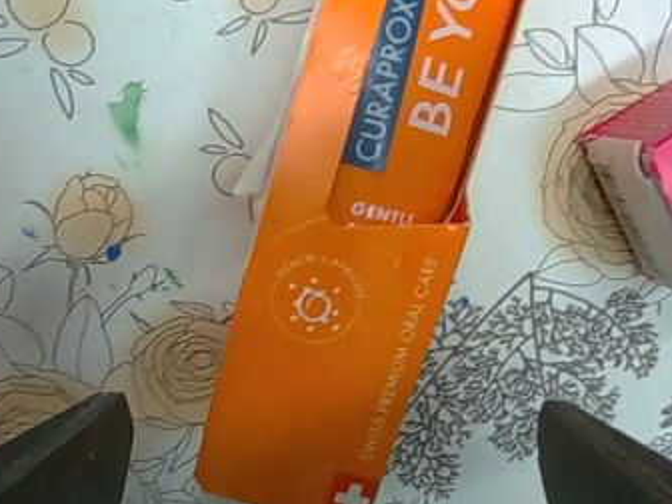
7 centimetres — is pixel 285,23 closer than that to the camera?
No.
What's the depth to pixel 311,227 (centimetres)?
About 13.8 centimetres.
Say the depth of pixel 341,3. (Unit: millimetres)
About 133 millimetres.
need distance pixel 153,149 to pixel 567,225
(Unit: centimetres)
About 9.1 centimetres.
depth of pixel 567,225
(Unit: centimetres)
About 17.5 centimetres.
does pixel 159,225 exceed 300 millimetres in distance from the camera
No.
